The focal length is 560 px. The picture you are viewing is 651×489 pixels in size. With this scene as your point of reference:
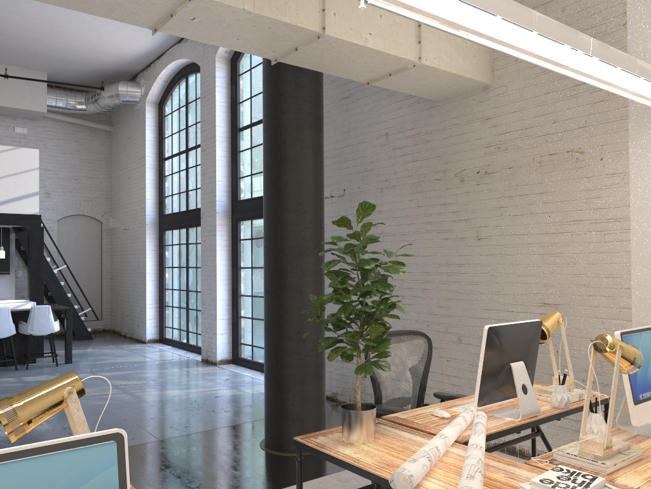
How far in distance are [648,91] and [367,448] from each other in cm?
232

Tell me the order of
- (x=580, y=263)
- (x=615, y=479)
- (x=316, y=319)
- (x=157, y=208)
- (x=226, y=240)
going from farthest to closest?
(x=157, y=208) > (x=226, y=240) > (x=580, y=263) > (x=316, y=319) > (x=615, y=479)

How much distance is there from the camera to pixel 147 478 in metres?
4.08

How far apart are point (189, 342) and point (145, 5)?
7.72m

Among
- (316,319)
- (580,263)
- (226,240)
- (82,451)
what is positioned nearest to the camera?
(82,451)

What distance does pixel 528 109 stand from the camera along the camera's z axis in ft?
14.4

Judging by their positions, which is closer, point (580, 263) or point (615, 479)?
point (615, 479)

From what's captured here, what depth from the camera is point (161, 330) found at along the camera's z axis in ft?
36.2

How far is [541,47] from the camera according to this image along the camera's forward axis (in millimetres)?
2341

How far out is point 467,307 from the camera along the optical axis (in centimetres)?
484

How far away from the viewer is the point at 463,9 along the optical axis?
6.69 ft

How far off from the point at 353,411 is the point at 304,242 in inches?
90.9

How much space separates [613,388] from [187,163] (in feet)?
29.7

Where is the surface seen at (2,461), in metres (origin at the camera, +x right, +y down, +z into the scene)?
(-0.59, 0.38, 1.03)

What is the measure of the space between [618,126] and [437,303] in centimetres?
207

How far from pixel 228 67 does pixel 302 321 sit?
557cm

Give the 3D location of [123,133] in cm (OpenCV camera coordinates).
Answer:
(-434, -257, 1212)

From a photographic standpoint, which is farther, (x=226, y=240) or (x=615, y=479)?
(x=226, y=240)

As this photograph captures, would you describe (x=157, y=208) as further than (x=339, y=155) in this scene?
Yes

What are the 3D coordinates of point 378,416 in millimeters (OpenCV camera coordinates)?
(315, 970, 3348)

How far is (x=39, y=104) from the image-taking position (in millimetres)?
11248

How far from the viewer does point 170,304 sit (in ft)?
35.6

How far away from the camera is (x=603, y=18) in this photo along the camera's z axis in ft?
12.9
